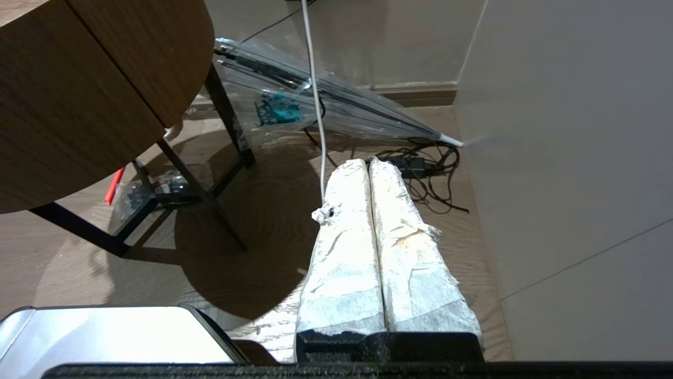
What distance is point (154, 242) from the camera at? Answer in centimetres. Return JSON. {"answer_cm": 80.1}
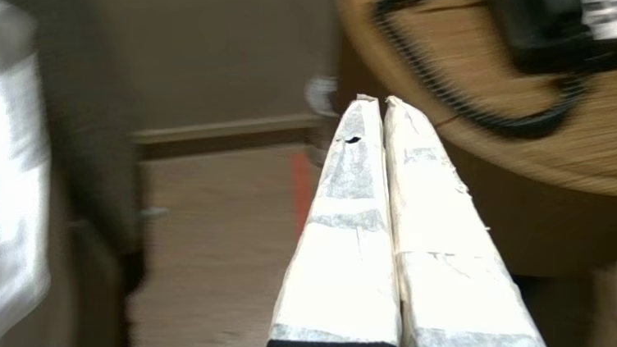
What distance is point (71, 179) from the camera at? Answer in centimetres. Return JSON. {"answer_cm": 57.3}
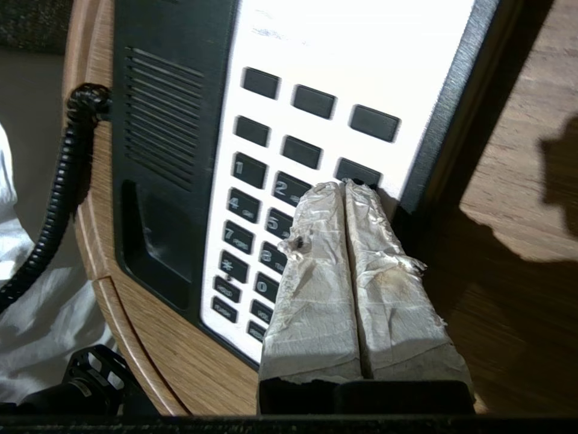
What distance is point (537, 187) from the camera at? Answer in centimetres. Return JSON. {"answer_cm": 13.2}
